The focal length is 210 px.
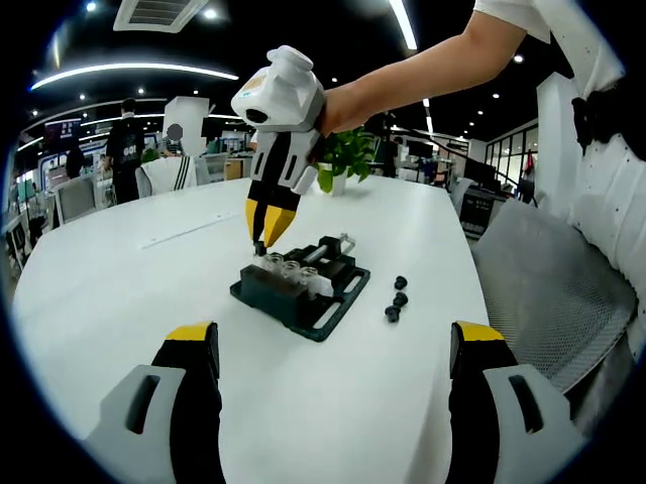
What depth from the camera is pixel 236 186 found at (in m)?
0.97

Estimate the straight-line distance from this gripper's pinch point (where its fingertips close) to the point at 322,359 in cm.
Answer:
7.8

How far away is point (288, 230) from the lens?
1.534 ft

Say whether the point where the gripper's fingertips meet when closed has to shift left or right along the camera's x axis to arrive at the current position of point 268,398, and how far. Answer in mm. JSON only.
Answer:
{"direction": "left", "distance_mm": 51}

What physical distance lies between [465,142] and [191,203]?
724.8cm

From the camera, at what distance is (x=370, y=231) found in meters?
0.50

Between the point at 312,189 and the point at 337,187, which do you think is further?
the point at 312,189

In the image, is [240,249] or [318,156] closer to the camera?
[318,156]

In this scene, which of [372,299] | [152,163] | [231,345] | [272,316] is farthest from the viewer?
[152,163]

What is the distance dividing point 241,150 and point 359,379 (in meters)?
6.71

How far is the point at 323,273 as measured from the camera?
0.26 metres

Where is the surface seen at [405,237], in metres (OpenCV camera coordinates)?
(0.176, 0.006, 0.482)

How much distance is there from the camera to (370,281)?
11.76 inches

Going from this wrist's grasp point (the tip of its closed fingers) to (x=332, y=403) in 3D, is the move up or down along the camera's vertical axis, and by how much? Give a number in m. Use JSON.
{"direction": "down", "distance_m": 0.072}

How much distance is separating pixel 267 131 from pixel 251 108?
0.06 meters

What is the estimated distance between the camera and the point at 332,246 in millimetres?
314

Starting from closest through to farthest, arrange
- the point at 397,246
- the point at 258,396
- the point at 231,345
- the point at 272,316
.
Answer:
the point at 258,396 → the point at 231,345 → the point at 272,316 → the point at 397,246

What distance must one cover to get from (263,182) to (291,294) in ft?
0.41

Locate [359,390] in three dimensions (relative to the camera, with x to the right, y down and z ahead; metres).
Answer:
(0.024, 0.128, 0.140)

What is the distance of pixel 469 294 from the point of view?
269 mm

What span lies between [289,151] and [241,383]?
22.3 centimetres

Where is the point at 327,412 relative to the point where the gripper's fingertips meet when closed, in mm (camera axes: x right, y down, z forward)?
(-6, 75, 3)

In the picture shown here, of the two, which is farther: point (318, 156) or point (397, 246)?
point (397, 246)

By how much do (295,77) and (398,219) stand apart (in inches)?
20.82

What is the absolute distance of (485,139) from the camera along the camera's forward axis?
16.056 ft

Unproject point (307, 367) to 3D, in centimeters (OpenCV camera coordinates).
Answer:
(-2.0, 11.6, 16.0)

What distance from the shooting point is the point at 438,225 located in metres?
0.60
